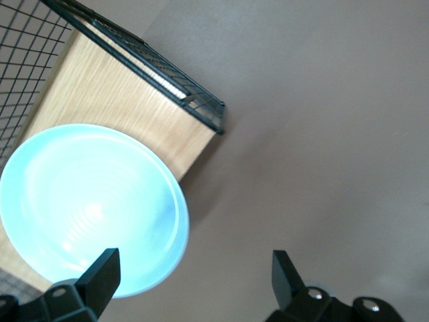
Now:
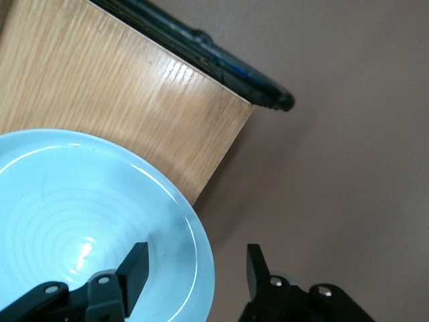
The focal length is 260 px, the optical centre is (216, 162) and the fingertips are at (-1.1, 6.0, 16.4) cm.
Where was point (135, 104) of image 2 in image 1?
[146, 113]
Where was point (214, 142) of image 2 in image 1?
[194, 142]
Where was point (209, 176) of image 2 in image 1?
[190, 163]
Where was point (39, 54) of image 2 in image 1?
[87, 75]
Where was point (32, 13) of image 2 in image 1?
[85, 49]
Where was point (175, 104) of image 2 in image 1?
[171, 116]
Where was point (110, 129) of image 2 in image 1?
[128, 127]
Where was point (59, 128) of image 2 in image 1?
[94, 123]
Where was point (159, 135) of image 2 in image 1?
[160, 134]
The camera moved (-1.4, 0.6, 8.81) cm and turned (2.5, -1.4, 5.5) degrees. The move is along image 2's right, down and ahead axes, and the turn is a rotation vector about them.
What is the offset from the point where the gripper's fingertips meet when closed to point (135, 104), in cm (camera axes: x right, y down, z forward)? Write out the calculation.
In image 1: (146, 113)
Lens distortion: small
Without the rotation = (146, 113) rotated by (-2.5, 1.4, -5.5) degrees = (149, 131)
Shift in y = 131 - 104 = 27 px
Pixels from centre = 131 - 162 = -31 px
Depth = (focal length * move down - pixels from centre * move ahead) / shift = (260 * 0.6 - (-31) * 8.81) / 27 = (156 - (-273.11)) / 27 = 429.11 / 27 = 15.9 cm
Right of the camera = (x - centre x) * depth / focal length = (135 - 216) * 15.9 / 260 = -5.0 cm
Down from the camera = (y - centre y) * depth / focal length = (104 - 162) * 15.9 / 260 = -3.5 cm
From the fingertips = (right, down, depth) - fingertips = (-5.0, -3.5, 15.9) - (-1.1, 6.0, 16.4) = (-3.9, -9.5, -0.5) cm
Between the fingers? no
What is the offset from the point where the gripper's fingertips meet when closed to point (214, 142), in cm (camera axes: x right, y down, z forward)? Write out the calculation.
In image 1: (194, 142)
Lens distortion: small, but the shift is too small to rely on once the turn is undone
Depth ≈ 16.0 cm
Right of the camera = (x - centre x) * depth / focal length = (214 - 216) * 16.0 / 260 = -0.1 cm
Down from the camera = (y - centre y) * depth / focal length = (142 - 162) * 16.0 / 260 = -1.2 cm
From the fingertips = (right, down, depth) - fingertips = (-0.1, -1.2, 16.0) - (-1.1, 6.0, 16.4) = (1.0, -7.2, -0.4) cm
Between the fingers? no
